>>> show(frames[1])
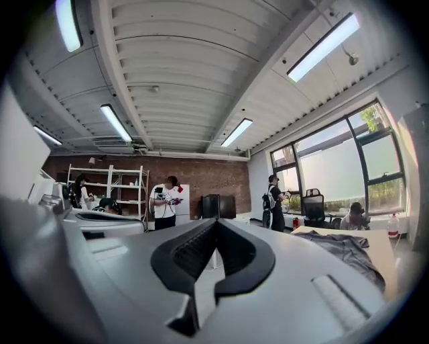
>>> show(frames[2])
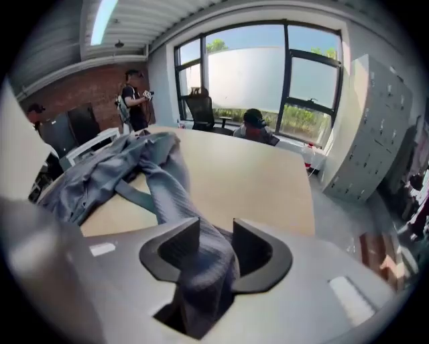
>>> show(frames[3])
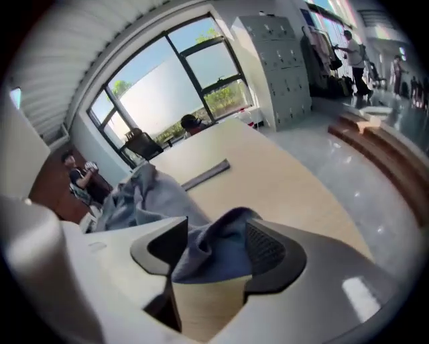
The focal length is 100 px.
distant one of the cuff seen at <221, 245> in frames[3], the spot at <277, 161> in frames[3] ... spot at <277, 161> in frames[3]
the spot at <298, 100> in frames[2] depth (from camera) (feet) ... 4
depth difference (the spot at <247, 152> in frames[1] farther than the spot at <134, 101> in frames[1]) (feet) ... 9
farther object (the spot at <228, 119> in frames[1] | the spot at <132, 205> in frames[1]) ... spot at <132, 205> in frames[1]
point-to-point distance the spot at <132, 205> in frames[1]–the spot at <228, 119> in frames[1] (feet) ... 12
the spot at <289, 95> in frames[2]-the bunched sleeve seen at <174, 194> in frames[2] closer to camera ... bunched sleeve seen at <174, 194> in frames[2]
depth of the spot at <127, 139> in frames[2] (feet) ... 1
